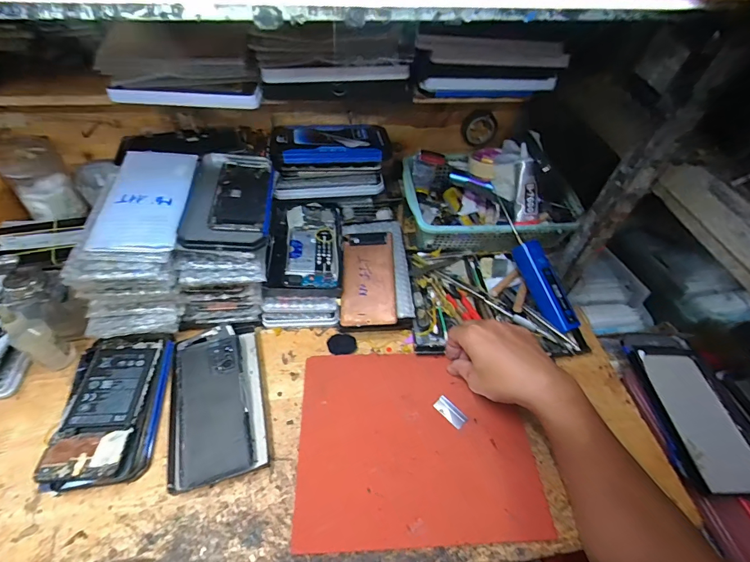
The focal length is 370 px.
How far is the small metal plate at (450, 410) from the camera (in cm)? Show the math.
Edge pixels: (437, 399), (464, 425)
Actual span ≈ 4.4 cm
Span in the image = √((464 - 437)² + (425 - 399)²) = 37 px
Distance = focal length · actual span / span in the image = 370 · 4.4 / 37 = 44.0 cm
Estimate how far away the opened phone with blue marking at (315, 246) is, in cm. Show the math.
Edge pixels: (313, 204), (311, 288)
Actual span ≈ 12.4 cm
Span in the image = √((313 - 311)² + (288 - 204)²) = 84 px
Distance = focal length · actual span / span in the image = 370 · 12.4 / 84 = 54.6 cm
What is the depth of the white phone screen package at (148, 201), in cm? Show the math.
Edge pixels: (85, 248), (197, 156)
Actual span ≈ 17.1 cm
Span in the image = √((197 - 85)² + (248 - 156)²) = 145 px
Distance = focal length · actual span / span in the image = 370 · 17.1 / 145 = 43.6 cm
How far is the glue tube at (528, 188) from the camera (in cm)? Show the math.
Edge pixels: (525, 143), (525, 224)
Actual span ≈ 12.4 cm
Span in the image = 224 - 143 = 81 px
Distance = focal length · actual span / span in the image = 370 · 12.4 / 81 = 56.6 cm
